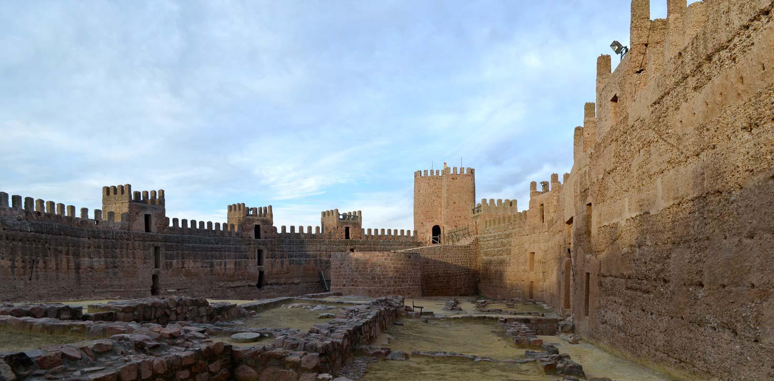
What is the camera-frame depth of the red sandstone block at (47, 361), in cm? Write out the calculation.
Edge pixels: (36, 364), (61, 355)
Physical size across the line of sight: about 24.8 cm
Size in pixels = sqrt((61 - 36)^2 + (364 - 355)^2) = 27 px
Focal length: about 530 px
Distance = focal length * physical size / size in pixels = 530 * 24.8 / 27 = 486.8 cm
